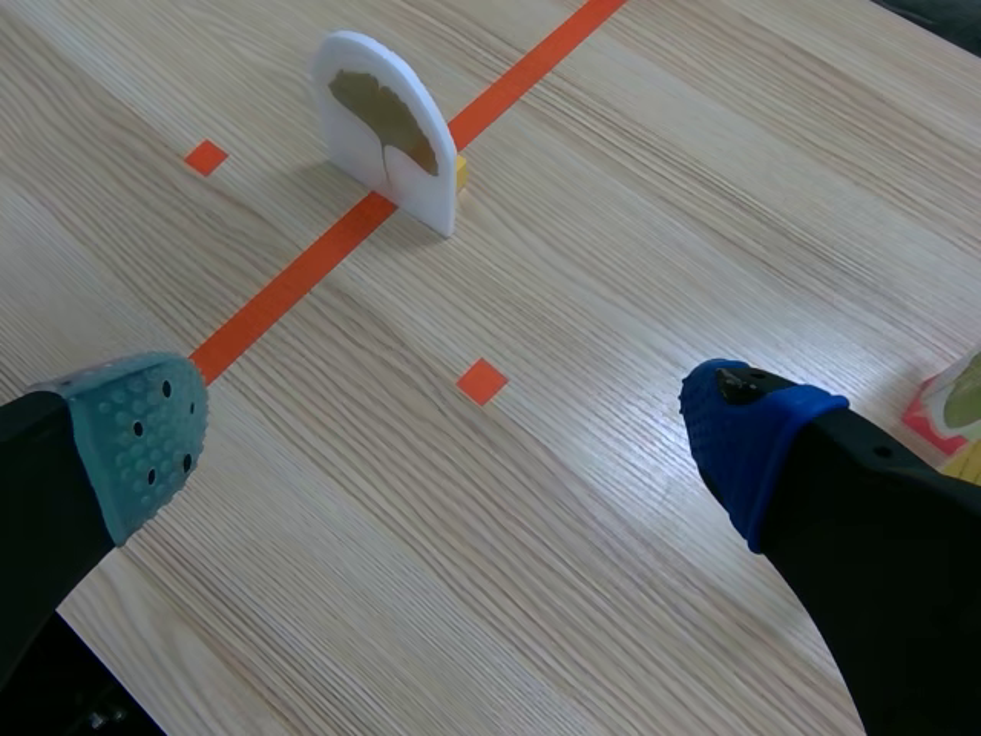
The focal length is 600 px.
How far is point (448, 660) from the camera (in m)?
0.266
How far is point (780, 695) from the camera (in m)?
0.264
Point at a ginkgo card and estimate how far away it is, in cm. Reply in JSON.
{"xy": [383, 123], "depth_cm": 29.4}
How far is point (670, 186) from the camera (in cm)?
36.1
